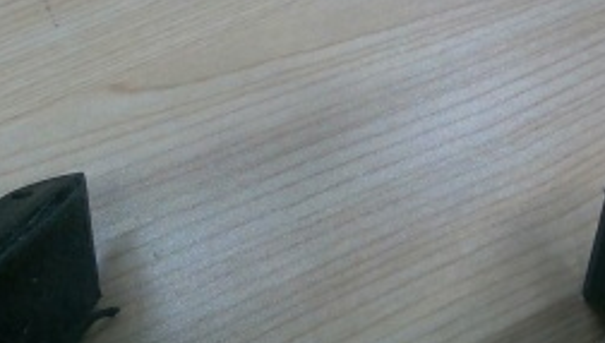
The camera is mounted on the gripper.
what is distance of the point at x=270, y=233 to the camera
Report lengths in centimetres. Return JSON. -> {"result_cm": 11}
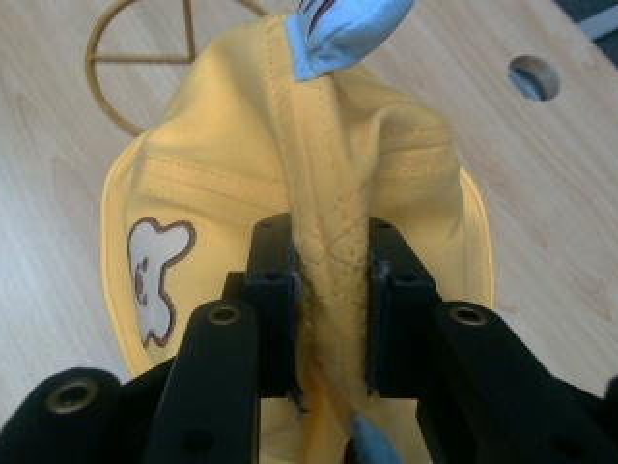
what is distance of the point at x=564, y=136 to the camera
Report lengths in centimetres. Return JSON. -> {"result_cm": 38}
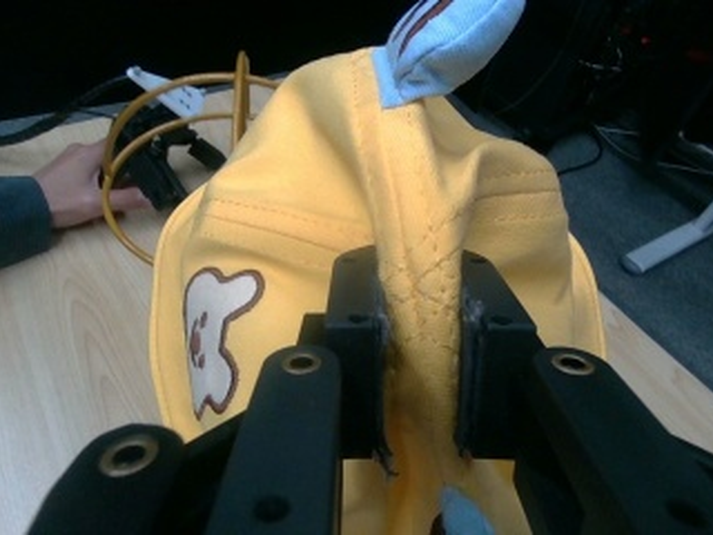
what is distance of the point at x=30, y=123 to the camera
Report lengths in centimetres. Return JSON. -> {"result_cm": 134}
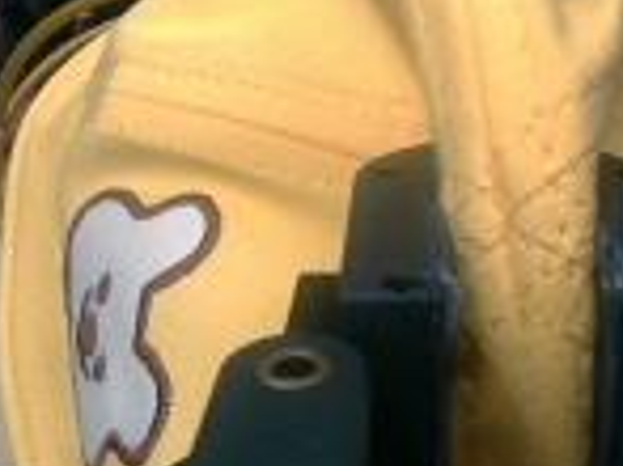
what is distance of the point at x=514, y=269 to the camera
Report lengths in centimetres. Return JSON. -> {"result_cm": 9}
